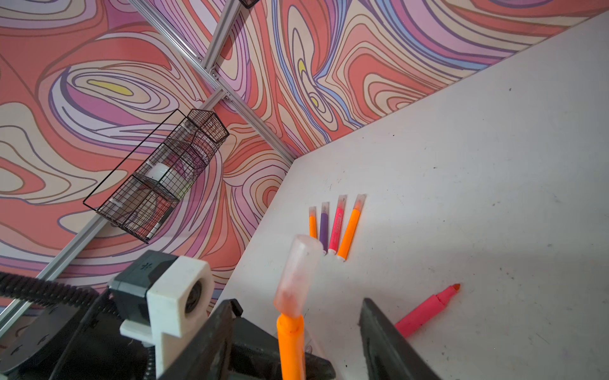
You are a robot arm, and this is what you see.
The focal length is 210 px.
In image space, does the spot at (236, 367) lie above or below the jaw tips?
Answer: below
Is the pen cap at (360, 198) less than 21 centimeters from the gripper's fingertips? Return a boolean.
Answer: false
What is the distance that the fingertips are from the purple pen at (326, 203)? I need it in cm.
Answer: 42.5 centimeters
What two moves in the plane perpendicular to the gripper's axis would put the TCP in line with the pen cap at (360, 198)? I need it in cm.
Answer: 14.1 centimeters to the right, then 12.0 centimeters down
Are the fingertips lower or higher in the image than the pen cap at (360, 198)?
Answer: lower
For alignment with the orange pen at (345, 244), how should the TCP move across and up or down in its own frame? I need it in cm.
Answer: 9.8 centimeters to the right, then 16.4 centimeters down
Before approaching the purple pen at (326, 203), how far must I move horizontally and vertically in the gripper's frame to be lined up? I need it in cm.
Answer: 8.8 centimeters to the right, then 17.1 centimeters down
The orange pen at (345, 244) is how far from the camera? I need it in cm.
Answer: 37.6 centimeters
